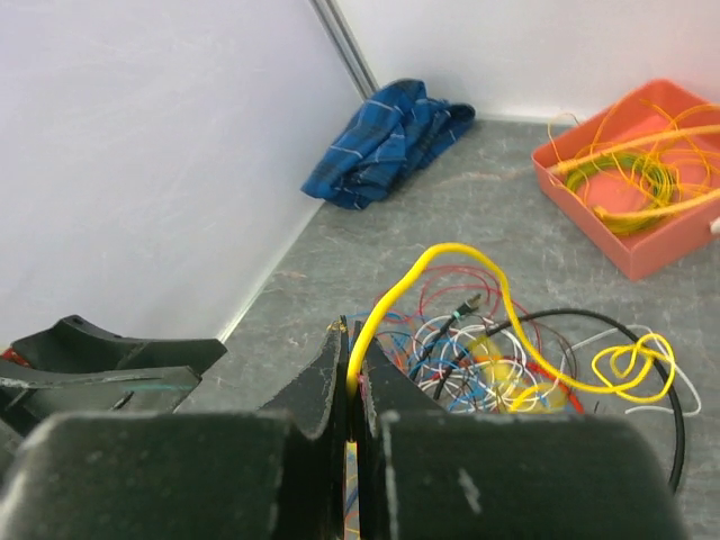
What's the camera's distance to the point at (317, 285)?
70.4 cm
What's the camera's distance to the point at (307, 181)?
76.8 cm
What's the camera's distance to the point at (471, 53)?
67.9 cm
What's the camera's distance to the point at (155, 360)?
31.8 cm
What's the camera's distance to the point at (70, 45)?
54.2 cm
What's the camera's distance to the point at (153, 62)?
61.0 cm
